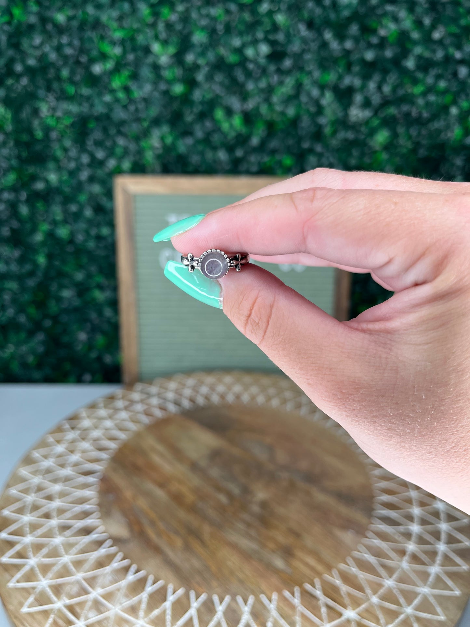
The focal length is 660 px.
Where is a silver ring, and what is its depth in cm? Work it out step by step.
Position in the image: (215, 263)
Edge pixels: (181, 263), (248, 261)
Size in pixels = √((248 - 181)² + (263 - 261)²) = 67 px
Actual size ≈ 1.9 cm
Depth = focal length · actual size / size in pixels = 660 · 1.9 / 67 = 18.7 cm
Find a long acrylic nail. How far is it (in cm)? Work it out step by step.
Position in the image: (195, 284)
Edge pixels: (165, 266), (222, 301)
Size in pixels = √((222 - 165)² + (301 - 266)²) = 67 px
Actual size ≈ 2.1 cm
Depth = focal length · actual size / size in pixels = 660 · 2.1 / 67 = 20.7 cm
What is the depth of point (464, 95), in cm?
28.7
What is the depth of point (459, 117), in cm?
29.1
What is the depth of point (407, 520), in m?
0.22
